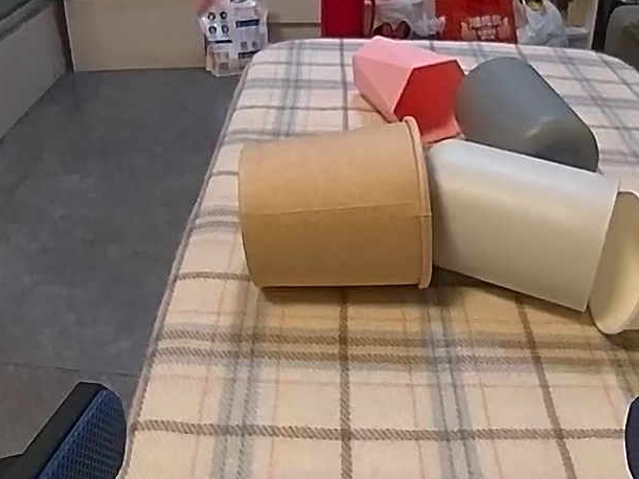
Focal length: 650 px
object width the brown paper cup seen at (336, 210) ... 0.086 metres
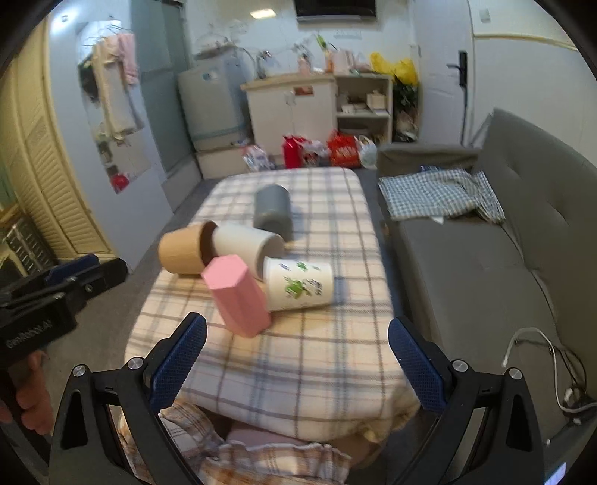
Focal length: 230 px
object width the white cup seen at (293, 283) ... 0.056 metres
